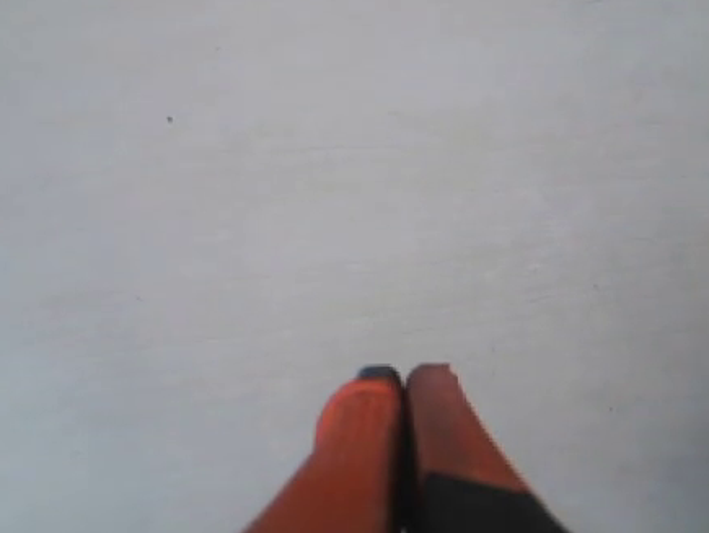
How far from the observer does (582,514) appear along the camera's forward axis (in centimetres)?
28.5

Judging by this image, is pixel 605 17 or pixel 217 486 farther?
pixel 605 17

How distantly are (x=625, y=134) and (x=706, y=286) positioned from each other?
0.066m

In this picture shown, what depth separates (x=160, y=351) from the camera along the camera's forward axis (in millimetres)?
283

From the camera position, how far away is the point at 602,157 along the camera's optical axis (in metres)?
0.309

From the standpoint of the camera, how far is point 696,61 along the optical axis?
32.0 cm

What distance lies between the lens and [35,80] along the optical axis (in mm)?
297

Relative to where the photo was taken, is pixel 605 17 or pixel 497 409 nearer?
pixel 497 409

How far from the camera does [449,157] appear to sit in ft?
0.996

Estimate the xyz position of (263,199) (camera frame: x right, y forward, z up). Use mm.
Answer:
(-33, 295, 25)

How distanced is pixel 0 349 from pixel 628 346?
8.67 inches

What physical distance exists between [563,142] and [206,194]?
0.138 m

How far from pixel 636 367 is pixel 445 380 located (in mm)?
207

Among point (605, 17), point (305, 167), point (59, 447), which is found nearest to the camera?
point (59, 447)

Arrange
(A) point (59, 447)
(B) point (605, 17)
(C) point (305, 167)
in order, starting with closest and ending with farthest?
(A) point (59, 447) → (C) point (305, 167) → (B) point (605, 17)

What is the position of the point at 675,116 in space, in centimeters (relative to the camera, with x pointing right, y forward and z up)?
(12.9, 31.5, 6.0)

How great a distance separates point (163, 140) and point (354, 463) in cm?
22.9

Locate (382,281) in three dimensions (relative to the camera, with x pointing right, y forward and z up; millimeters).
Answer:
(10, 293, -5)

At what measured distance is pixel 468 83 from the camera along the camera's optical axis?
0.310 metres

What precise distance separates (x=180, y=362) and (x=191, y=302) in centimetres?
2.1

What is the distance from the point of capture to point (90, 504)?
274 mm

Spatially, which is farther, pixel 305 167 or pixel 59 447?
pixel 305 167

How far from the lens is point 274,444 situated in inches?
11.06
